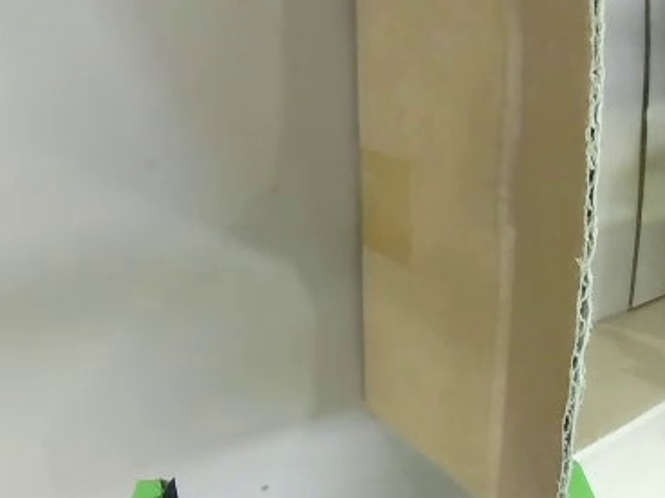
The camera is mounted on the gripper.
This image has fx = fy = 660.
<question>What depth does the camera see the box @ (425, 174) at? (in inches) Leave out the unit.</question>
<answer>10.3</answer>
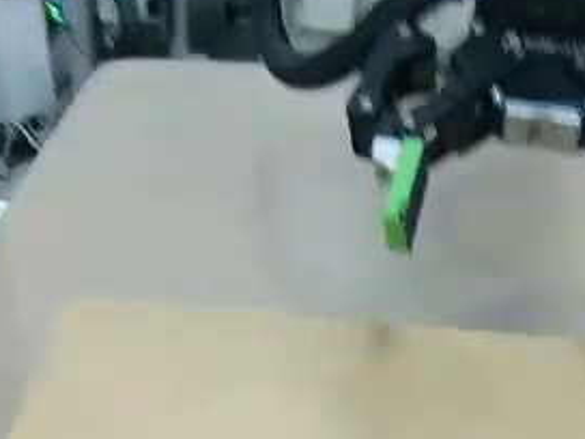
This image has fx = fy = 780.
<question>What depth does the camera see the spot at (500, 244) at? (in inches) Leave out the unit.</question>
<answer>21.5</answer>
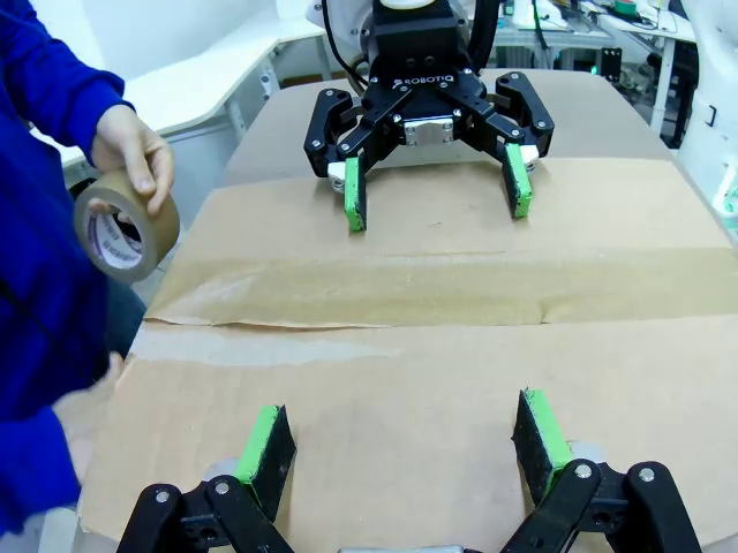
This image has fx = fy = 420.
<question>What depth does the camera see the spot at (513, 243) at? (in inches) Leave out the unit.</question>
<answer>8.2</answer>
